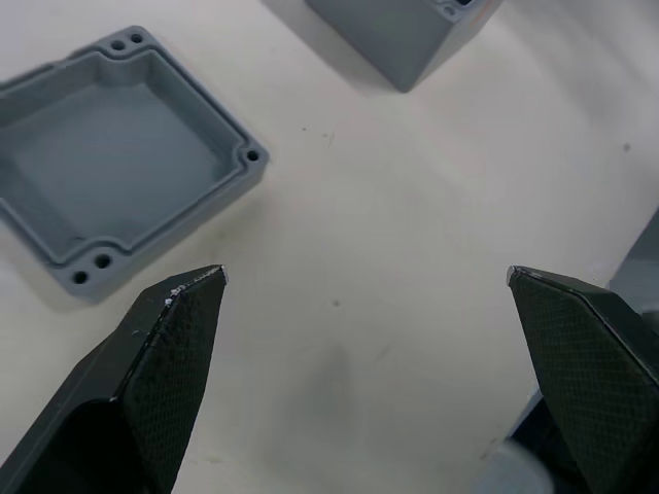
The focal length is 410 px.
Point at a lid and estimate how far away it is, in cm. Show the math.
Location: (112, 212)
Endpoints: (9, 222), (196, 81)
Apparent span = sqrt((196 - 9)**2 + (222 - 81)**2) = 234 px
Actual span ~ 7.6 cm
Depth = focal length * actual span / apparent span = 410 * 7.6 / 234 = 13.3 cm
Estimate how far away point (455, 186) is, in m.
0.181
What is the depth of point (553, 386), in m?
0.078
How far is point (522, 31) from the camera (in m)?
0.235
